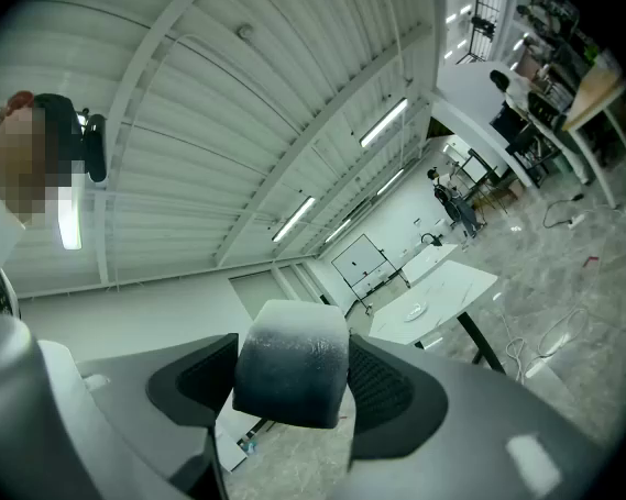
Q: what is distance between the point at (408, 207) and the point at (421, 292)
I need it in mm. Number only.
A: 5004
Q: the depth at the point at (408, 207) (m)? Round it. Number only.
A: 5.03
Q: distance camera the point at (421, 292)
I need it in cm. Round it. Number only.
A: 98
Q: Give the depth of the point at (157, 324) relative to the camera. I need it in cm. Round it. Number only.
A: 162
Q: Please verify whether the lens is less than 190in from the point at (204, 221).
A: yes
